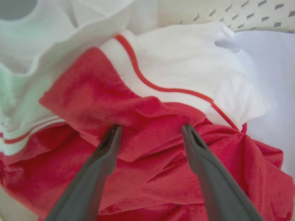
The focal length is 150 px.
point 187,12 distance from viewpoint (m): 0.114
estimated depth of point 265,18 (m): 0.119
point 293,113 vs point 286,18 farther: point 293,113
